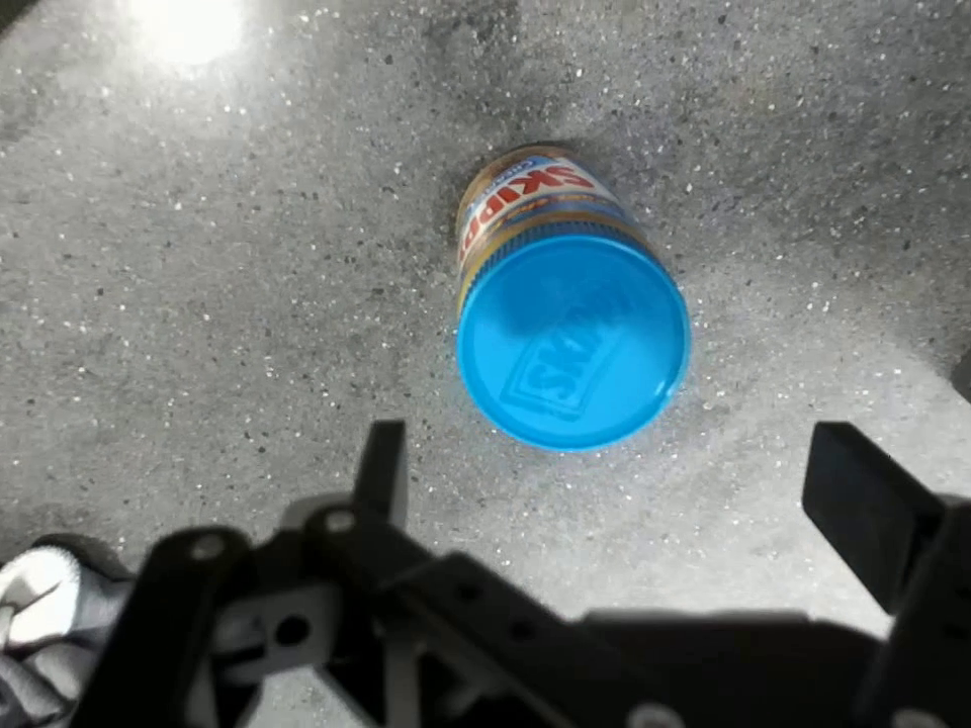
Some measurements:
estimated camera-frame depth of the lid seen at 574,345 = 22.9cm.
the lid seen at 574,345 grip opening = 7.2cm.
